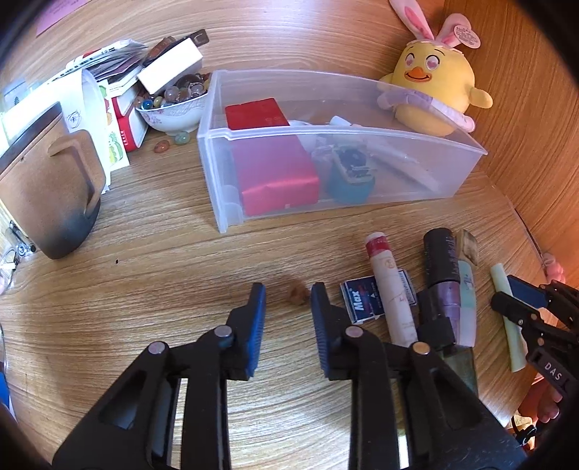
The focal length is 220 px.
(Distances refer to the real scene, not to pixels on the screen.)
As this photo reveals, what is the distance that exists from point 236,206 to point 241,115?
0.355ft

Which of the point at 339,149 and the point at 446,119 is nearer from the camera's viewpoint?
the point at 339,149

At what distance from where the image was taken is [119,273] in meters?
0.12

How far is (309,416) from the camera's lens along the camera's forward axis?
0.09 meters

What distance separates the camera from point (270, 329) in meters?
0.12

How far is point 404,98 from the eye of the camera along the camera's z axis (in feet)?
0.79

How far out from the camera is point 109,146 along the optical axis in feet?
0.55

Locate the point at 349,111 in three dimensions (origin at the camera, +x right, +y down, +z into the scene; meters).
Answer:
(0.080, -0.163, 0.257)

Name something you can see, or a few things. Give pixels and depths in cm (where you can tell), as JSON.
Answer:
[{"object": "clear plastic bin", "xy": [398, 133]}, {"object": "yellow chick plush", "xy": [434, 90], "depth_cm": 21.5}, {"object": "brown mug", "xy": [47, 191]}, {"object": "red box", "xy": [274, 173], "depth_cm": 12.6}, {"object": "red-capped tube", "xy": [391, 285], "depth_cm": 11.5}, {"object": "blue Max box", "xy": [362, 300], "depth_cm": 12.3}]

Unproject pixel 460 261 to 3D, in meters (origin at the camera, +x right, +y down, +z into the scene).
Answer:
(0.137, 0.023, 0.139)

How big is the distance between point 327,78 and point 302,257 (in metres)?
0.21

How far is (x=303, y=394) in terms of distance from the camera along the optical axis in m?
0.10

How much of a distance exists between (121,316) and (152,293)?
0.097ft

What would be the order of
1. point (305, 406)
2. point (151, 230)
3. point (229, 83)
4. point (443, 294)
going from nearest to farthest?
1. point (305, 406)
2. point (443, 294)
3. point (151, 230)
4. point (229, 83)

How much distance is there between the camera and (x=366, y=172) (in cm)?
14.4

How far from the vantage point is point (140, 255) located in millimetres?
135

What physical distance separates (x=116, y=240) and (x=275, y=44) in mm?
318

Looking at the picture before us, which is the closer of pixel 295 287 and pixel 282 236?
pixel 295 287
